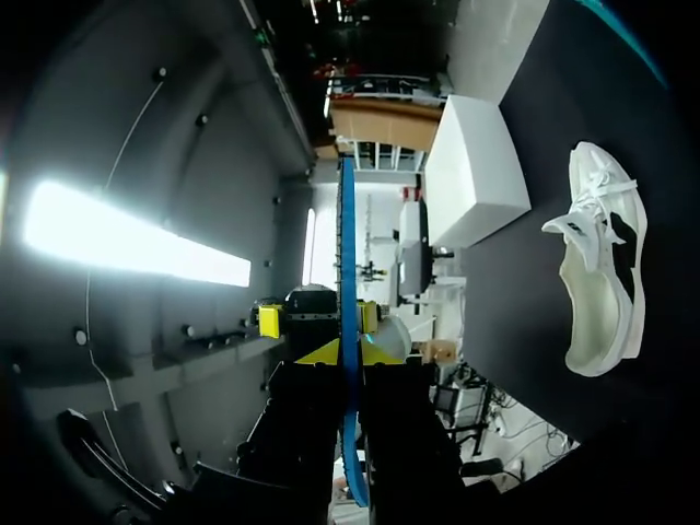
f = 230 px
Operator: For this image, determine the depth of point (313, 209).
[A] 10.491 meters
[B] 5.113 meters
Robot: B
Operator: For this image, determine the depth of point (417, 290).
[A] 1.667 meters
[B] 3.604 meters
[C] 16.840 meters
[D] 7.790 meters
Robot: A
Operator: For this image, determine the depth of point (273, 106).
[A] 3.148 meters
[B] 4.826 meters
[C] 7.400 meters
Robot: A
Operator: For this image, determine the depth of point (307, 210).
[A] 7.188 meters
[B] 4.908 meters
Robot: B
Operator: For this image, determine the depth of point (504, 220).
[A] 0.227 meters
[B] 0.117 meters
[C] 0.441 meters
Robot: C
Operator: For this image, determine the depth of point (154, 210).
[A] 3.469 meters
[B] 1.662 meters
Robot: B
